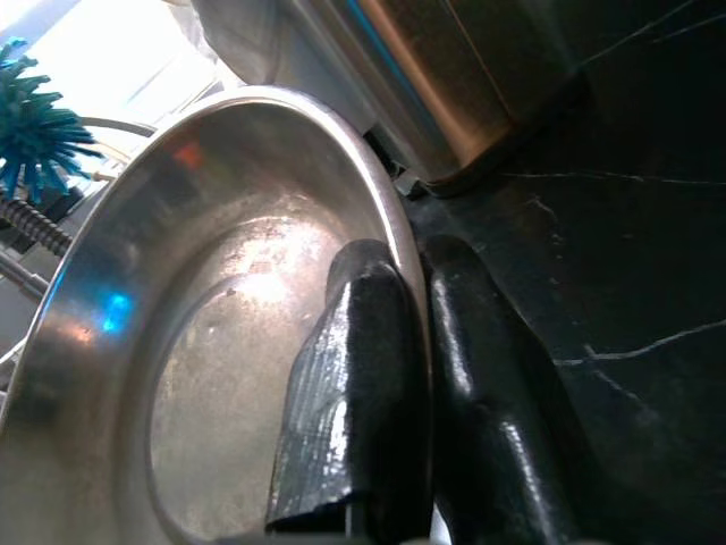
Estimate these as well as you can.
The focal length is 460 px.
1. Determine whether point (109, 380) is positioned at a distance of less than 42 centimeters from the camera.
Yes
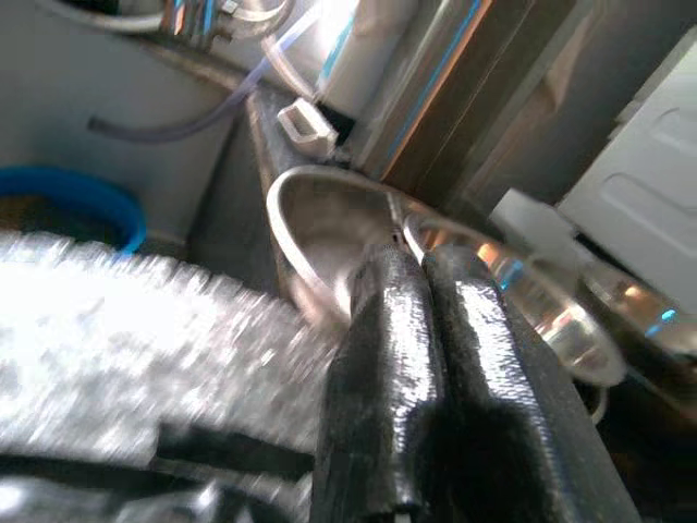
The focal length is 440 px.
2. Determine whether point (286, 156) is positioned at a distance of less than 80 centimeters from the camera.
Yes
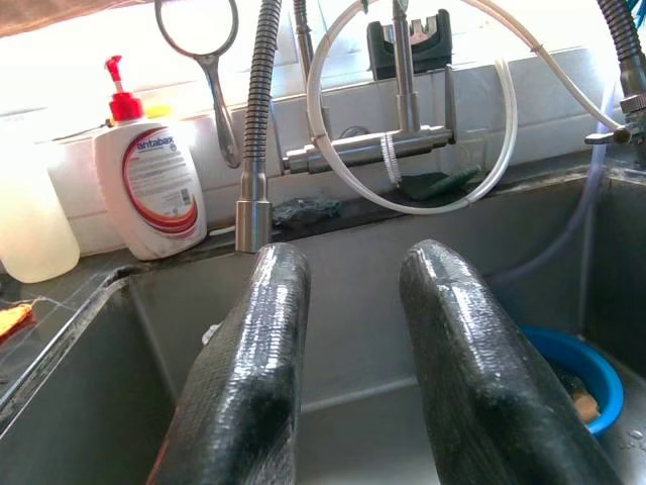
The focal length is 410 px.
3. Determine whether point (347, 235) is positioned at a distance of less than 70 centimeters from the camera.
Yes
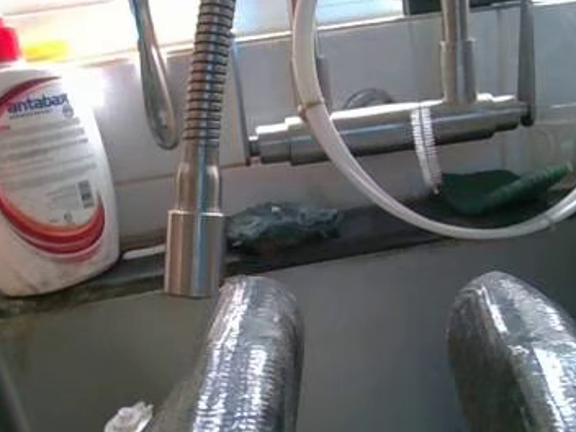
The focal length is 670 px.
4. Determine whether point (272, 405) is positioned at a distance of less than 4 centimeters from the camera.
No
